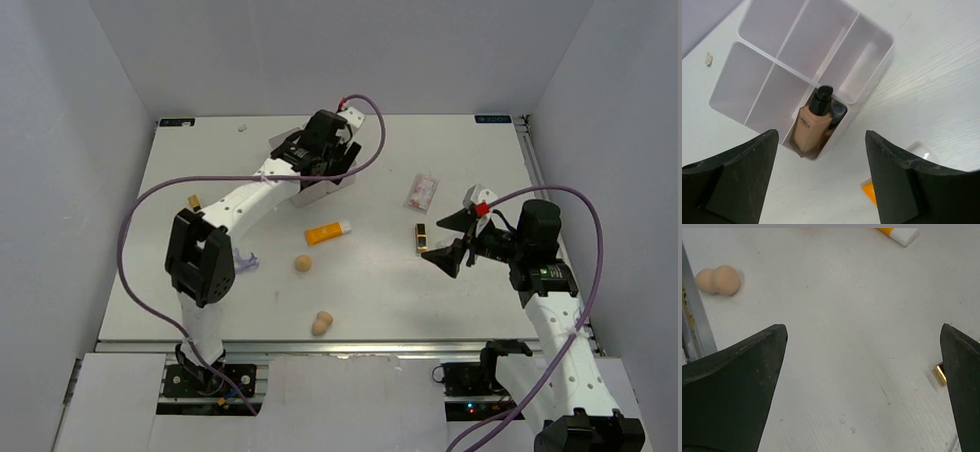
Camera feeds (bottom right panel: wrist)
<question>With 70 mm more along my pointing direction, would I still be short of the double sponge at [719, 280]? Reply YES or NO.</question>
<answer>YES</answer>
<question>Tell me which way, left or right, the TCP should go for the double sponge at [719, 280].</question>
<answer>left</answer>
